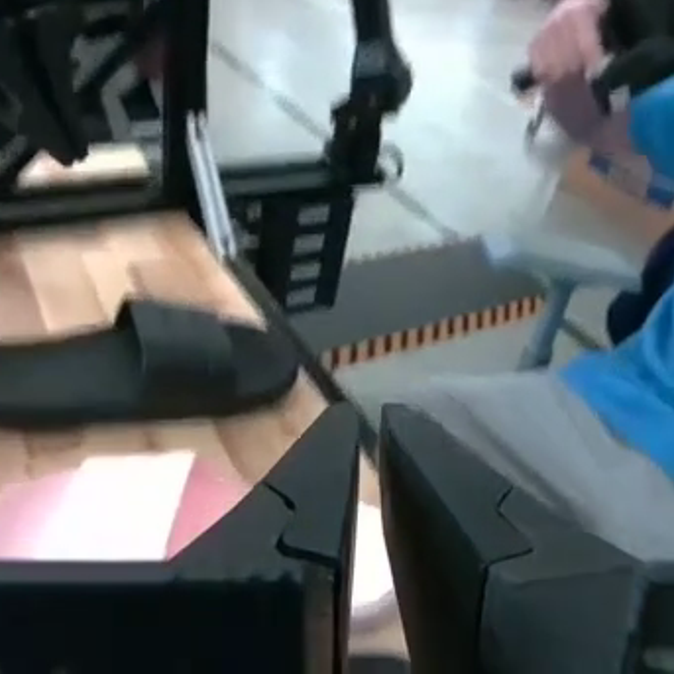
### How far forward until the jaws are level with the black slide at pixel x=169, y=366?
Approximately 317 millimetres

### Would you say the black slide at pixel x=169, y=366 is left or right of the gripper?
Left

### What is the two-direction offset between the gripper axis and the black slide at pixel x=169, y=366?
Left: 118 millimetres / down: 125 millimetres

